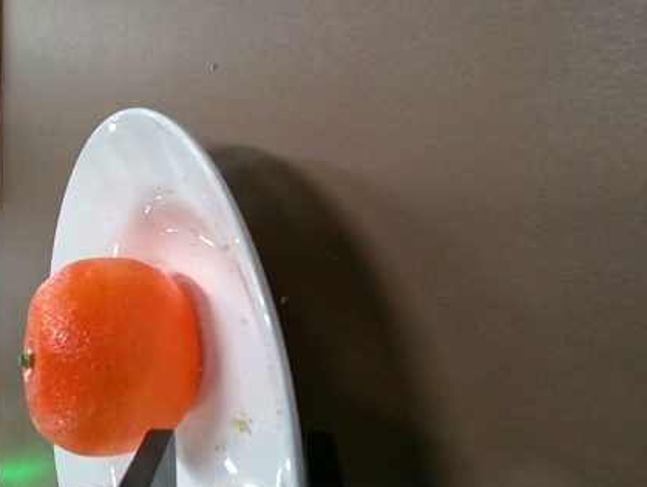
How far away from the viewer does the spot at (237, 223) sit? 0.135 m
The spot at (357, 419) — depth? 0.167 m
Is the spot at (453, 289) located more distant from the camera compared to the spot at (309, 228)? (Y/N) N
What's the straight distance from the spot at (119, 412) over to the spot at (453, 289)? 0.115 m
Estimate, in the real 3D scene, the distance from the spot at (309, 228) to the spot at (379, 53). 0.054 m
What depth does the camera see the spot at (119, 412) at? 0.188 m
